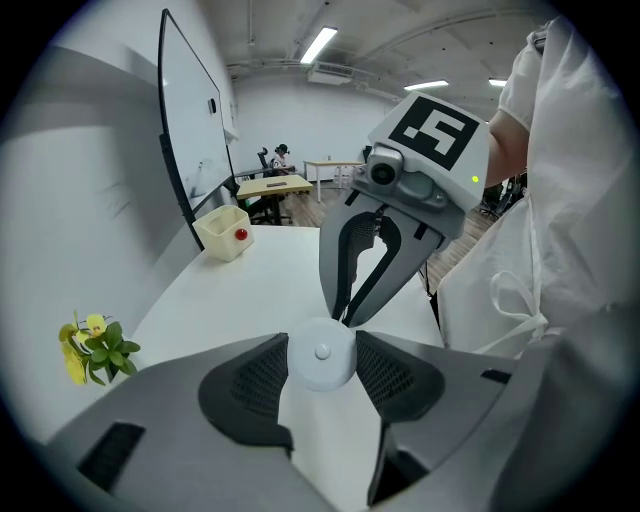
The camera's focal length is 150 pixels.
How far from the camera would you say the point at (325, 153) is? Tell me briefly.
Answer: Approximately 3583 mm.
distance from the point at (296, 141) to the point at (412, 226)? Answer in a sentence.
Answer: That's roughly 4491 mm.
the depth at the point at (449, 225)? Answer in a sentence.
Answer: The camera is 92 mm from the point at (449, 225).
What depth would a depth sensor at the camera report for the point at (296, 141)? Tell me briefly.
Answer: 3364 mm.
I'd like the distance from the camera to the point at (422, 147). Answer in a sentence.
Answer: I'd estimate 81 mm.
From where the camera stands, is the point at (440, 264) or the point at (363, 368) closer? Answer in a sentence.
Answer: The point at (363, 368) is the nearer one.
What's the z-distance of the point at (412, 226) from the camera? Tell me briefly.
Answer: Maybe 106 mm.
